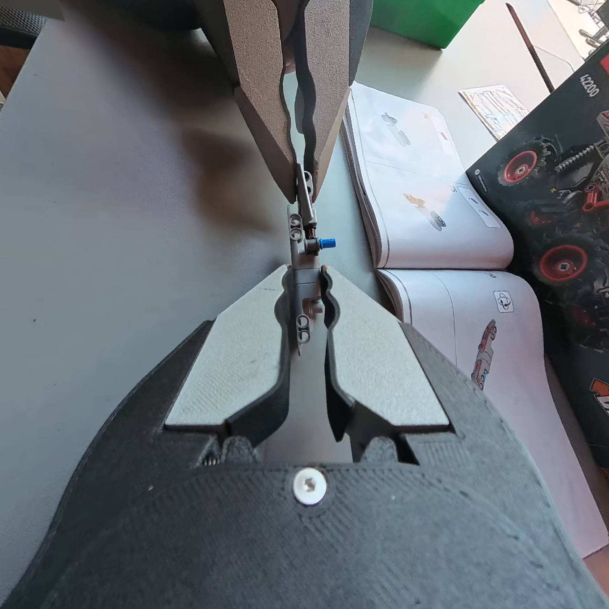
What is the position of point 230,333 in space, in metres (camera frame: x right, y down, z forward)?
(-0.024, 0.009, 0.091)

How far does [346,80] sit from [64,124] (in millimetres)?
167

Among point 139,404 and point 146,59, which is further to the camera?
point 146,59

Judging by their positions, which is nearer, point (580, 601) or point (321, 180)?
point (580, 601)

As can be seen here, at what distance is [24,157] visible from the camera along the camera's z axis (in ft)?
0.49

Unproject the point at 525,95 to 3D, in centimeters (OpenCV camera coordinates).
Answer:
(31.4, -29.6, 37.9)

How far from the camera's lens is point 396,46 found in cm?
31.6

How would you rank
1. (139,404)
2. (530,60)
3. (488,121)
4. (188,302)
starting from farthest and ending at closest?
(530,60)
(488,121)
(188,302)
(139,404)

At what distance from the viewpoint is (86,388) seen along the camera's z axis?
12.7cm

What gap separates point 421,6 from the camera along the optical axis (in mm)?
295

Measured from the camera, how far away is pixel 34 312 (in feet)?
0.43

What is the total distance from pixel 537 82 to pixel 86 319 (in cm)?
63.8

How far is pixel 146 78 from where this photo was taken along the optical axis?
0.19m

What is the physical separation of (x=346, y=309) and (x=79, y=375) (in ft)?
0.40

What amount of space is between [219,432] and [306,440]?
3.77 inches

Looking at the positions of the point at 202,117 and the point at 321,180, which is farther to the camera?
the point at 202,117

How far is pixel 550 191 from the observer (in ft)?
0.67

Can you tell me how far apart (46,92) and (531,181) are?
1.121 ft

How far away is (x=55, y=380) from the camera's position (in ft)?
0.41

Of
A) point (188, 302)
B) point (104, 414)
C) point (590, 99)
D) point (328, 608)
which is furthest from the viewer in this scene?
point (590, 99)

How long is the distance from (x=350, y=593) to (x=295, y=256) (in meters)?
0.13

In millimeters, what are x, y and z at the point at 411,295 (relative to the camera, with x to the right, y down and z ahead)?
(68, -6, 176)

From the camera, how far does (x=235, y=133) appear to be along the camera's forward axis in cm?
20.1
